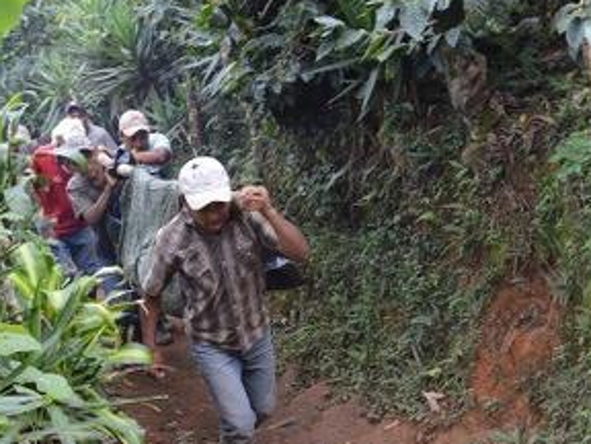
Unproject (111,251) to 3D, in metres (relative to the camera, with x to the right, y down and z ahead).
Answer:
(-1.42, 0.23, 8.06)

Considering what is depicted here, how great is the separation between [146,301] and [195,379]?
6.53 ft

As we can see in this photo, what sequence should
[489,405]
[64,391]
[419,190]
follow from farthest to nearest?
[419,190] > [489,405] > [64,391]

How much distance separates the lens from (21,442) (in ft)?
12.6

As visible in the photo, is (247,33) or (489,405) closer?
(489,405)

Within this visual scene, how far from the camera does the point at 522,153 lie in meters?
5.78

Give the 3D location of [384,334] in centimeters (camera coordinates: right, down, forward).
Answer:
(56, 71, 653)

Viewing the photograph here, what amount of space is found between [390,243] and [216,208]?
5.92 feet

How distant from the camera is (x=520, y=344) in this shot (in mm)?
5425

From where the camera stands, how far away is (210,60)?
28.9ft

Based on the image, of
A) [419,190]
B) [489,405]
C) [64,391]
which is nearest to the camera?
[64,391]

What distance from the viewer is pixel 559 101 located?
5626 millimetres

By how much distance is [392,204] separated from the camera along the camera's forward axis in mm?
6974

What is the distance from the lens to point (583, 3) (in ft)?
16.0

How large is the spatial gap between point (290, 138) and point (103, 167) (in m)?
1.55

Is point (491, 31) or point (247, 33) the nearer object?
point (491, 31)

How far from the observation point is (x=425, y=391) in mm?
5857

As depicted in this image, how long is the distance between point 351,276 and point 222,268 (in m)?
1.86

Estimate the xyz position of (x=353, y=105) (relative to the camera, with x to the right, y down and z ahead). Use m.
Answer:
(0.41, -0.82, 7.34)

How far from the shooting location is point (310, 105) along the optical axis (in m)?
7.38

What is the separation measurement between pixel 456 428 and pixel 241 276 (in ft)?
4.62

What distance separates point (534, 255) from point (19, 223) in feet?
8.95

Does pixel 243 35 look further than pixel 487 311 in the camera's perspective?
Yes
